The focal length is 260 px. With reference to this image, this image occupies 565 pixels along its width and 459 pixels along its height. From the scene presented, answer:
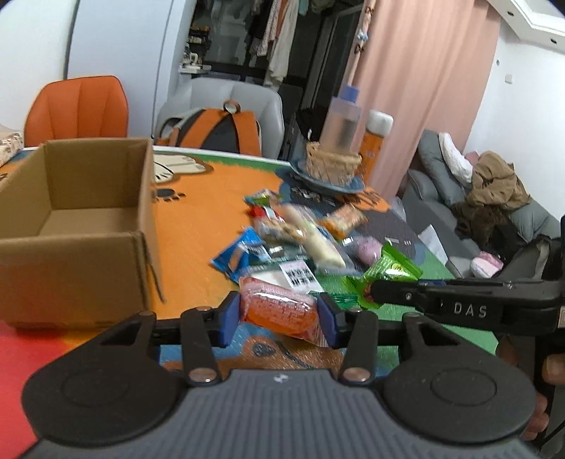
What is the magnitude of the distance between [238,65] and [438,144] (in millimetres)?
2454

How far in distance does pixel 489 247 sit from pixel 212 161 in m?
1.865

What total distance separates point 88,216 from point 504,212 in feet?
7.481

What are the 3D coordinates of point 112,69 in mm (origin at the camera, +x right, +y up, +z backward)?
(-734, 725, -799)

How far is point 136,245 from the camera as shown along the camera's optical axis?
0.141 m

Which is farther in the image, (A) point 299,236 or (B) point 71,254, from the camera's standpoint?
(A) point 299,236

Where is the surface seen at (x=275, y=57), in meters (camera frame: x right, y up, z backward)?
(-0.044, 1.724, -2.121)

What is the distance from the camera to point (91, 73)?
770 millimetres

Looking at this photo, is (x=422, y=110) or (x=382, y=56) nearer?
(x=382, y=56)

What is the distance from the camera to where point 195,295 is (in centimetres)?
23.7

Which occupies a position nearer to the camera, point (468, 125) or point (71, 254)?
point (71, 254)

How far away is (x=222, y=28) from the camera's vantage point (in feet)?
8.101

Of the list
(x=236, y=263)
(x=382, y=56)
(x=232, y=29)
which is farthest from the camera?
(x=232, y=29)

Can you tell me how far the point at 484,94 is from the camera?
168.4 cm

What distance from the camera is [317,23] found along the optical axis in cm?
251.7

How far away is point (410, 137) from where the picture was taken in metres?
1.806

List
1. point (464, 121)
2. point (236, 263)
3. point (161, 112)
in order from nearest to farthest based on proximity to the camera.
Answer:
point (236, 263), point (161, 112), point (464, 121)

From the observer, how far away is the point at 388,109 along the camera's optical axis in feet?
5.302

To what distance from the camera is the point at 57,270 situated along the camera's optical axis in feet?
0.395

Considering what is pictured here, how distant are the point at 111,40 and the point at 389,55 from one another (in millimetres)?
1658

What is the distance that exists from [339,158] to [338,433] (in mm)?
468

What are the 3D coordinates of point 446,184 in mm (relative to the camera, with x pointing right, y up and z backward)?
(1319, 400, -1756)
